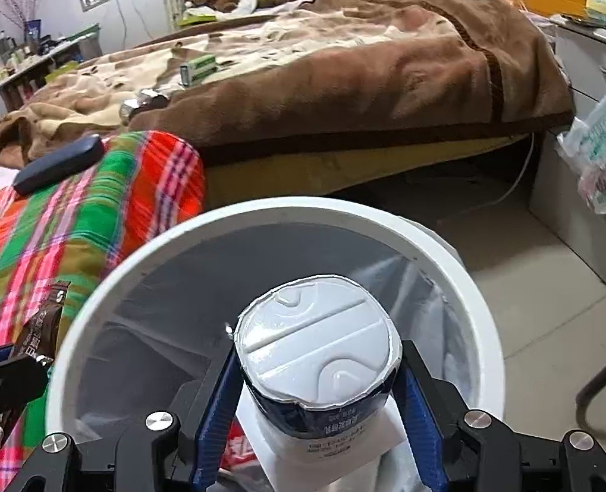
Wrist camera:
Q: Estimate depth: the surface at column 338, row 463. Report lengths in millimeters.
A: ~120 millimeters
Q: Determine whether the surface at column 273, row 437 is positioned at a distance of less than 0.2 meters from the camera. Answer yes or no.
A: yes
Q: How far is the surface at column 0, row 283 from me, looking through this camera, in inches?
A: ~10 inches
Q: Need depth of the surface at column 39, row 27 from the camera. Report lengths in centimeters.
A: ~180 centimeters
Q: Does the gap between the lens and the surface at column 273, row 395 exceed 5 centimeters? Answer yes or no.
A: yes
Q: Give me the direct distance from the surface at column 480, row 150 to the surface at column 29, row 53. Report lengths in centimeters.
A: ~282 centimeters
